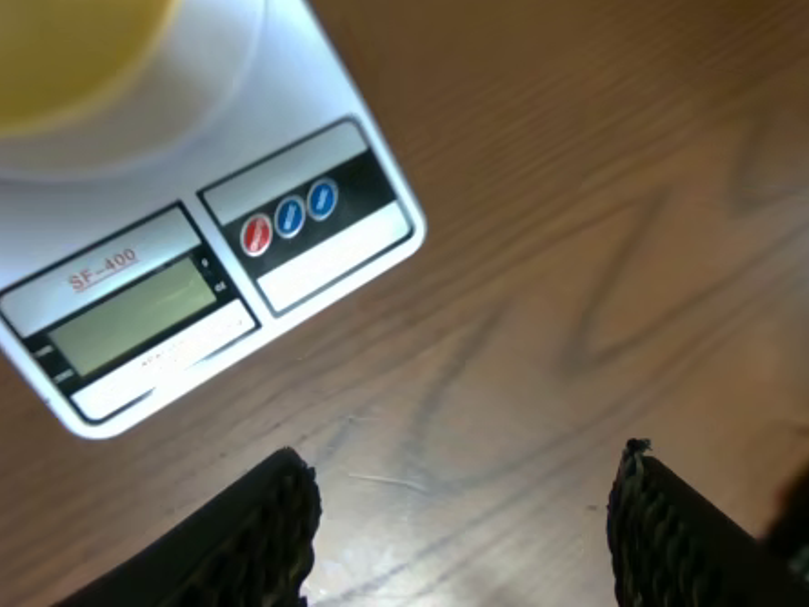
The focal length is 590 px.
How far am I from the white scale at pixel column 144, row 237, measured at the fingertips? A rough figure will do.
I estimate 17 cm.

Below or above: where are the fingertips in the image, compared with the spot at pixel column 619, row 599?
The fingertips appear above the spot at pixel column 619, row 599 in the image.

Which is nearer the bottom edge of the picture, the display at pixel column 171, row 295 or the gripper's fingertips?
The gripper's fingertips are nearer the bottom of the picture than the display at pixel column 171, row 295.

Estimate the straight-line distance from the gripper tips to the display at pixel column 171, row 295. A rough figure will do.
About 16 cm from the display at pixel column 171, row 295.

